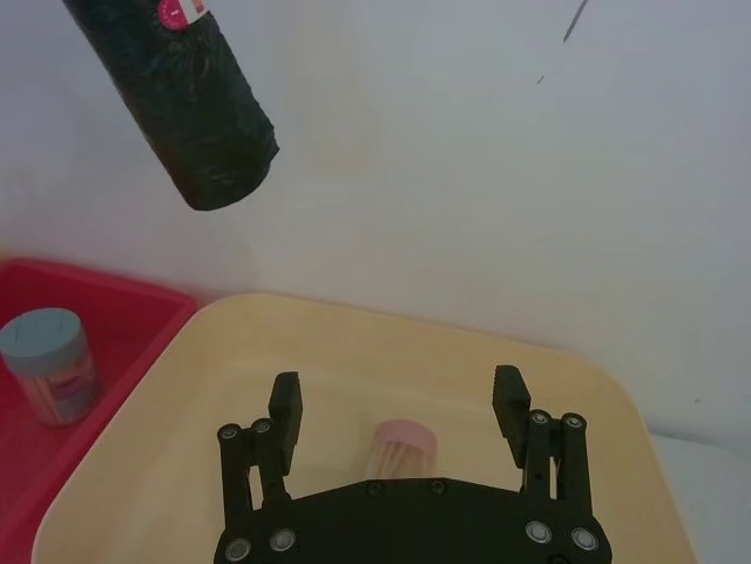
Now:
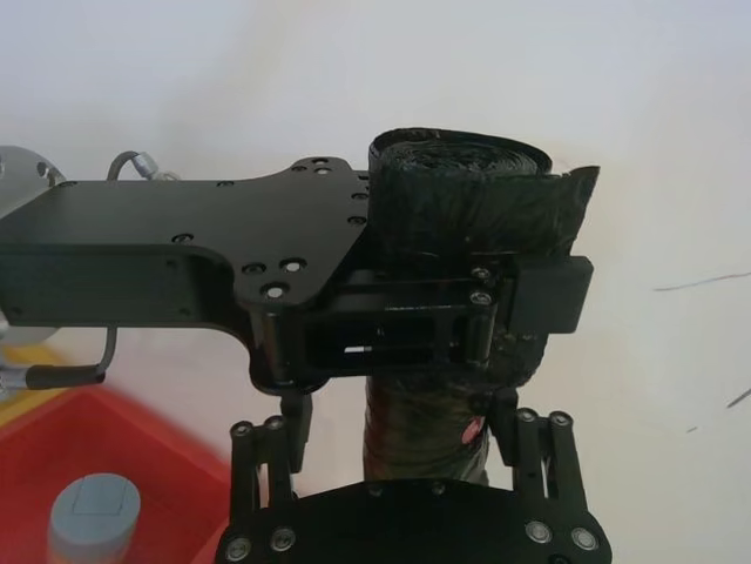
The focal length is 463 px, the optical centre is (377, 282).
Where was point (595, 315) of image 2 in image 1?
out of view
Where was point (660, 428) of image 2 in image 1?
[513, 89]
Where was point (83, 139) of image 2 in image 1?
out of view
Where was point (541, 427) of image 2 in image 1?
on the gripper
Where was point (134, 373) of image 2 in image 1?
[56, 242]
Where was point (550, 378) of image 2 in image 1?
[400, 79]
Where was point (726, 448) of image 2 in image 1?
[576, 85]
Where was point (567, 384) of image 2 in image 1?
[417, 78]
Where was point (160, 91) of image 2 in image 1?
out of view
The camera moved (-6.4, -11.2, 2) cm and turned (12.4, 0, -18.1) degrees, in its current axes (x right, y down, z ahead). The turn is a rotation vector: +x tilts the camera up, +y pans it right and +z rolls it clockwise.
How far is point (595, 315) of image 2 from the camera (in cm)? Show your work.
Match in image 1: out of view, so can't triangulate
Depth by eye ≈ 26.7 cm
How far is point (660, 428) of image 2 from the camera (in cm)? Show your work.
Match in image 1: (513, 89)
Lens distortion: small
With the camera's turn undone = (513, 89) rotated by (-12.4, 0, 18.1) degrees = (541, 245)
Disparity in y = 245 − 428 = -183 px
Pixels from centre = 245 − 282 = -37 px
Depth = (focal length × move down − pixels from centre × move ahead) ÷ disparity = (463 × (-11.2) − (-37) × 2) ÷ (-183) = (-5185.6 − (-74)) ÷ (-183) = -5111.6 ÷ (-183) = 27.9 cm
